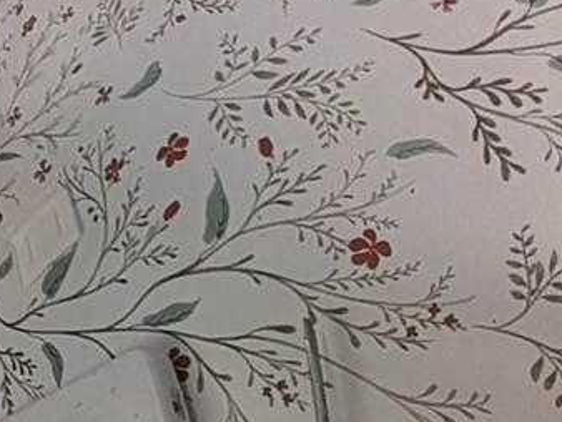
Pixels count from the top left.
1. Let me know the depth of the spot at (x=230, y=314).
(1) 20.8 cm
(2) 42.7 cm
(1)
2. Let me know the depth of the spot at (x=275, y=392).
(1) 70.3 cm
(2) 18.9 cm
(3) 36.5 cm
(2)
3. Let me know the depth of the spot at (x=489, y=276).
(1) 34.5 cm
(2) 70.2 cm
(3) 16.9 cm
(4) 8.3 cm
(3)
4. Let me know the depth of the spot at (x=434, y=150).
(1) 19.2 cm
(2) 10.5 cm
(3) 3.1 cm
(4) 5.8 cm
(1)
